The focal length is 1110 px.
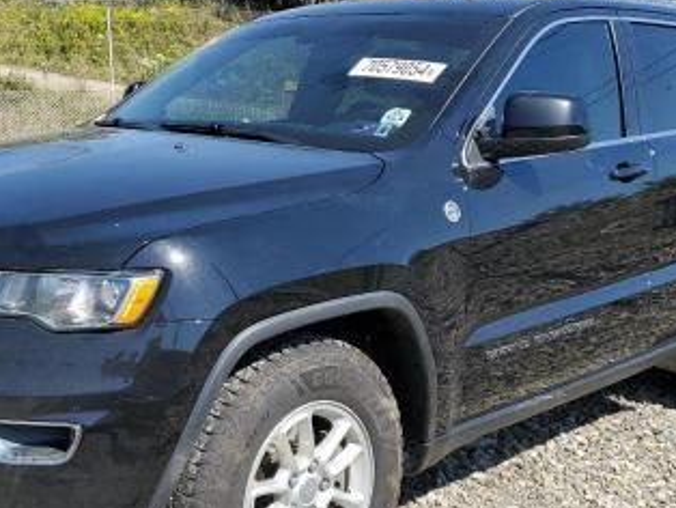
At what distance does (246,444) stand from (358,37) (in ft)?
5.86

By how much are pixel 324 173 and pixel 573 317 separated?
47.3 inches

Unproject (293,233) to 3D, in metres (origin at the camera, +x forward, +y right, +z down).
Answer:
(2.82, -0.11, -0.05)

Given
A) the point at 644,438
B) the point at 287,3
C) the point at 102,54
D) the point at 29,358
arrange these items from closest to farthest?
1. the point at 29,358
2. the point at 644,438
3. the point at 102,54
4. the point at 287,3

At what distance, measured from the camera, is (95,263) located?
250 centimetres

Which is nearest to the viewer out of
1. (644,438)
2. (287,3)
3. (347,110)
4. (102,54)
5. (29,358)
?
(29,358)

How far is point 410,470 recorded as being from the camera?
331cm

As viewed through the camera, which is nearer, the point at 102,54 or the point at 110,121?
the point at 110,121

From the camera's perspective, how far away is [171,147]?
334 cm

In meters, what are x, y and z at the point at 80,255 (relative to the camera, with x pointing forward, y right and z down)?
(2.51, -0.59, 0.00)

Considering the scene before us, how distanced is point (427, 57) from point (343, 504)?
150 cm

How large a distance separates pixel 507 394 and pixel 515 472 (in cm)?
78

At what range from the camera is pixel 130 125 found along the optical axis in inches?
155

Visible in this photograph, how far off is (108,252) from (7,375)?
1.17 feet

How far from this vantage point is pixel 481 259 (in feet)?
11.0

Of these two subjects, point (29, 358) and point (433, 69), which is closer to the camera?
point (29, 358)

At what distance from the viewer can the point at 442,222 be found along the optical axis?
3.21 meters

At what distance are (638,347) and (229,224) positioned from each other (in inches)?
84.1

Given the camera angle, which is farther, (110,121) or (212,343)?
(110,121)

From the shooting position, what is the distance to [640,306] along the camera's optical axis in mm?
4153

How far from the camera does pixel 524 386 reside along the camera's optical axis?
3648mm

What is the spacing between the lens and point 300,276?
2.78 meters

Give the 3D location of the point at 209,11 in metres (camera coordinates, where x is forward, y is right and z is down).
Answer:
(33.78, -3.88, -7.28)
